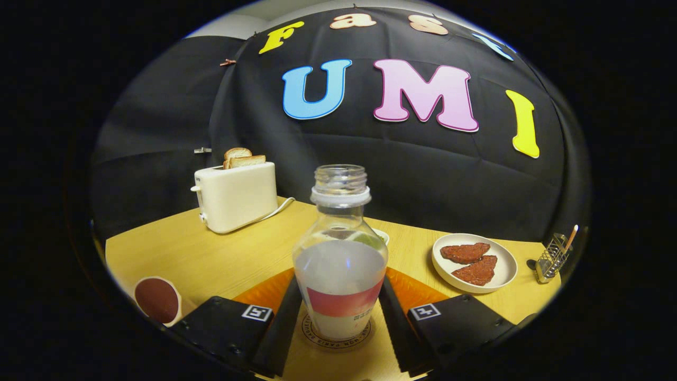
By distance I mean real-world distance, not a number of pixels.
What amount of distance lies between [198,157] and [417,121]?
1148mm

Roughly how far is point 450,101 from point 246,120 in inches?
34.72

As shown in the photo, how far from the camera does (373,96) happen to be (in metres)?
0.469

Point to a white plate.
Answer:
(502,264)

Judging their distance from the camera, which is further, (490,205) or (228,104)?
(228,104)

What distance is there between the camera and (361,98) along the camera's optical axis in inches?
19.11

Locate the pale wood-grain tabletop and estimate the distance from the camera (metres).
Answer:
[211,260], 0.234 metres

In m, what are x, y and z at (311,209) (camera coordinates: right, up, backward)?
(-0.103, -0.043, -0.544)

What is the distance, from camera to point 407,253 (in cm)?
30.4

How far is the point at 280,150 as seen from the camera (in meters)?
0.652

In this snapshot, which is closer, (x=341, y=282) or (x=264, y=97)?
(x=341, y=282)

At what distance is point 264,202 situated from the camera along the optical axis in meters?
0.434

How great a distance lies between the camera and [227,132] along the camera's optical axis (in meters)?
0.759

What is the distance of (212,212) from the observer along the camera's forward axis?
1.021 feet

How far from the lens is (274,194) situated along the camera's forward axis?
468mm

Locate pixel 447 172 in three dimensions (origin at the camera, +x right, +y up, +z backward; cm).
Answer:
(31.1, 8.5, -45.0)

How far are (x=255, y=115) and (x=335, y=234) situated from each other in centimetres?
84.7

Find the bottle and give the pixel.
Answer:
(340,260)

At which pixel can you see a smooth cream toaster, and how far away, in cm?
[237,196], 35.1 cm

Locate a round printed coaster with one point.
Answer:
(314,335)

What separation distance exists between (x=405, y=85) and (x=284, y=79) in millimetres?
521

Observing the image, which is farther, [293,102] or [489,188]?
[293,102]

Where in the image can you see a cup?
(157,299)
